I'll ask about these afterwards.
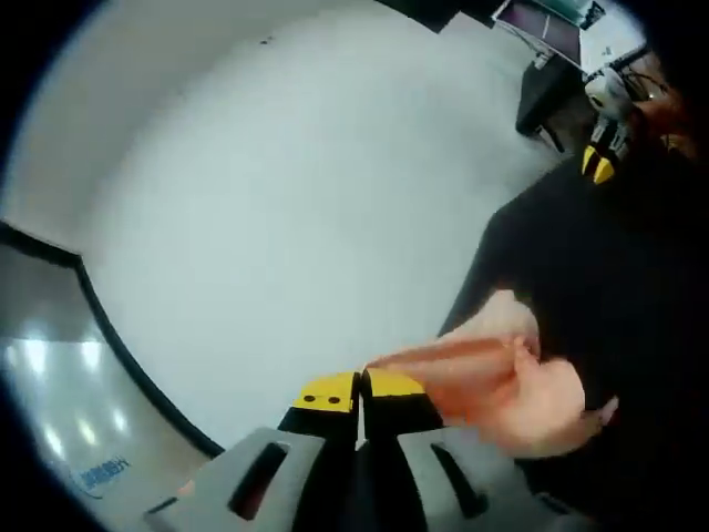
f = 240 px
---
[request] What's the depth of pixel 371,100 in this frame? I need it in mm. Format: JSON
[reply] {"result_mm": 849}
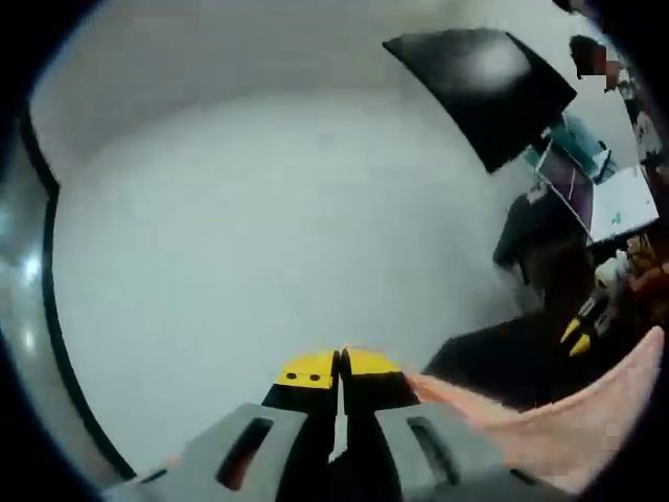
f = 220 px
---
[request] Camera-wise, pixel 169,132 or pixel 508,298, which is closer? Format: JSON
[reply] {"result": "pixel 169,132"}
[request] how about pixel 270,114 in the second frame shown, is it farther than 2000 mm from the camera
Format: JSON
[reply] {"result": false}
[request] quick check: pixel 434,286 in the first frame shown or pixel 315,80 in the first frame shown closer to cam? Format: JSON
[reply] {"result": "pixel 434,286 in the first frame shown"}
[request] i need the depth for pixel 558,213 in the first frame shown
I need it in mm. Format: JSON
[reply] {"result_mm": 370}
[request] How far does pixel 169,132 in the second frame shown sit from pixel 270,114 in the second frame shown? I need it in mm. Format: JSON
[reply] {"result_mm": 559}
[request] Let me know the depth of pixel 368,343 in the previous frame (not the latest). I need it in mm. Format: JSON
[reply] {"result_mm": 663}
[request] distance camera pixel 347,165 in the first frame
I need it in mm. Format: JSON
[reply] {"result_mm": 769}
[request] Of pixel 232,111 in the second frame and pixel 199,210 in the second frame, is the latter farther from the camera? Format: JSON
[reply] {"result": false}
